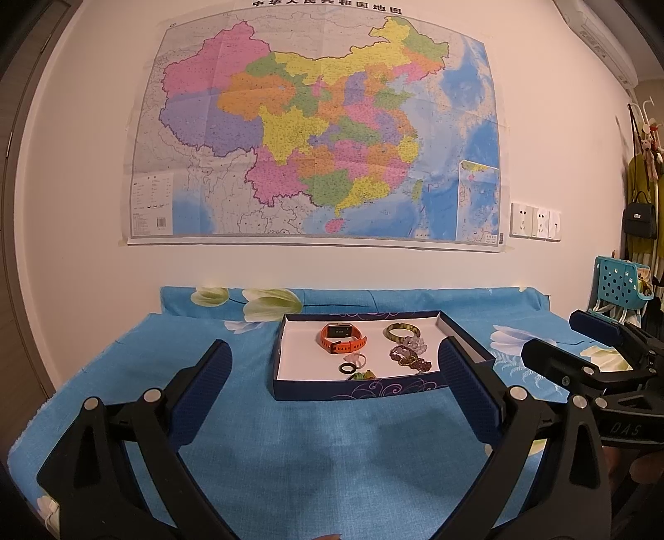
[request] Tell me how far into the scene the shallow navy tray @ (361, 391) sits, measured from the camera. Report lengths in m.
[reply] 0.271 m
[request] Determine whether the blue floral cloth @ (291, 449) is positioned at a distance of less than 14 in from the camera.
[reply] yes
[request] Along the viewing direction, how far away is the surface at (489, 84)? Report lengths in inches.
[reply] 17.8 in
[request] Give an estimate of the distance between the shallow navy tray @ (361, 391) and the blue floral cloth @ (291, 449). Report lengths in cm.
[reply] 10.9 cm
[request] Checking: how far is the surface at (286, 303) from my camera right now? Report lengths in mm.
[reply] 510 mm
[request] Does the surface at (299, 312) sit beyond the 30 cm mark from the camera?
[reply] yes
